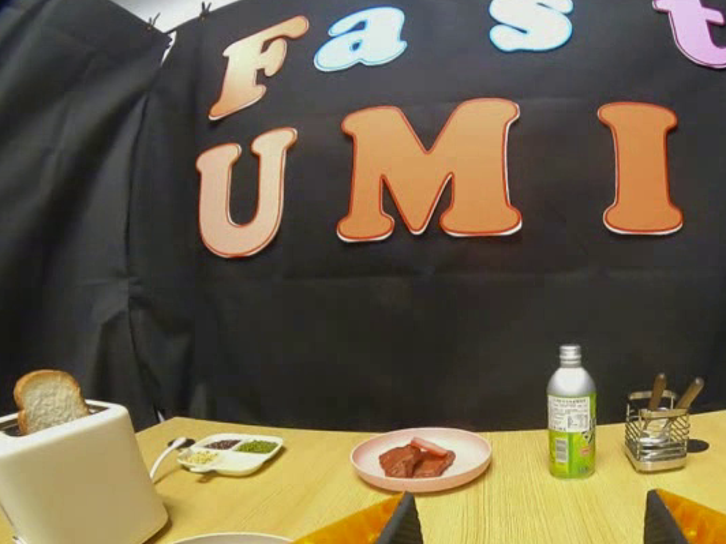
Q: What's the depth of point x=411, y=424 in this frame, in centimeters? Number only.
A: 87.7
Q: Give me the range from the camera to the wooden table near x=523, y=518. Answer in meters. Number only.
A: 0.401
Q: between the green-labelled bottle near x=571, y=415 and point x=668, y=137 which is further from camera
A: point x=668, y=137
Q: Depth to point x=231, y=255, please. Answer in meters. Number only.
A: 1.087
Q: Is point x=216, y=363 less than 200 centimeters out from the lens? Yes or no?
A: Yes
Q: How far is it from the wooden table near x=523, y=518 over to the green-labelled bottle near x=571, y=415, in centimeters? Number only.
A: 16.0
